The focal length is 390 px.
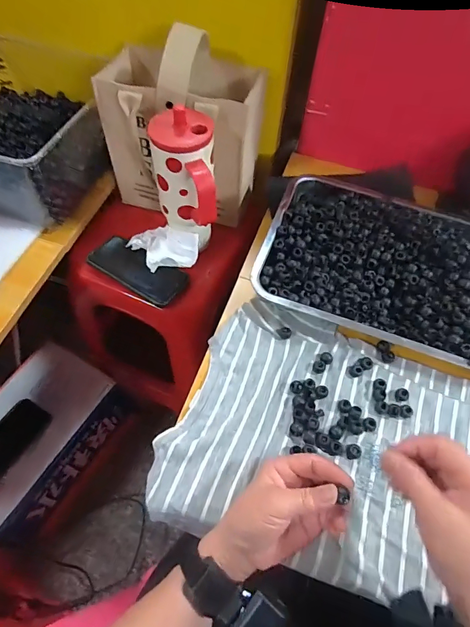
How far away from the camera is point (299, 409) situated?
1.462 ft

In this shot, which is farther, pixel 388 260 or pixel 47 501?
pixel 47 501

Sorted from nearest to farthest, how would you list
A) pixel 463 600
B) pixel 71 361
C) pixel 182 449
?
pixel 463 600 < pixel 182 449 < pixel 71 361

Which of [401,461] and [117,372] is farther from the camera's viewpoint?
[117,372]

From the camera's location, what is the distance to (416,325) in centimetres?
48.8

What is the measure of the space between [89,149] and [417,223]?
0.533 metres

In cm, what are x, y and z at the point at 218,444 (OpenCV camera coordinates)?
(-1.9, 14.4, 43.1)

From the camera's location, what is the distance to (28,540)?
80.9 centimetres

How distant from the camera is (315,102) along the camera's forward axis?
0.615 meters

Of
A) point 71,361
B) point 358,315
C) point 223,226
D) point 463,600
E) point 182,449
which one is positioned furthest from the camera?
point 71,361

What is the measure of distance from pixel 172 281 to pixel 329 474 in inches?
15.83

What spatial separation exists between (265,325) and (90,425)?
0.498 m

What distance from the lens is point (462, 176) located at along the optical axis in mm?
584

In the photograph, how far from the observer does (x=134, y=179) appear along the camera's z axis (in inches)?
27.13

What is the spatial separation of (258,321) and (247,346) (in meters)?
0.038

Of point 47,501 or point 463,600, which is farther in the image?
point 47,501

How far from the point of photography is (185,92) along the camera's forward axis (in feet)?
1.768

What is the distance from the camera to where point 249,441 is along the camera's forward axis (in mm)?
432

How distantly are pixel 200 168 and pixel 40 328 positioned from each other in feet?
1.908

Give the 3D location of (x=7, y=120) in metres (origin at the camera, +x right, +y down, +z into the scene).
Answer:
(-0.375, -0.318, 0.643)

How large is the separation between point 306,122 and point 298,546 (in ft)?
2.003

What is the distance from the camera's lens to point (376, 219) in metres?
0.548

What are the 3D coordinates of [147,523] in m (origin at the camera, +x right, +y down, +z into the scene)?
(-0.189, 0.451, 0.838)
